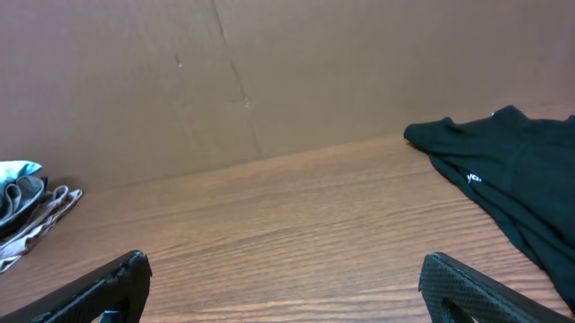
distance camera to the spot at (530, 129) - 46cm.
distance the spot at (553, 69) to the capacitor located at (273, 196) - Not in view.
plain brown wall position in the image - (270, 72)
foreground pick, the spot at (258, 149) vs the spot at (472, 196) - The spot at (472, 196).
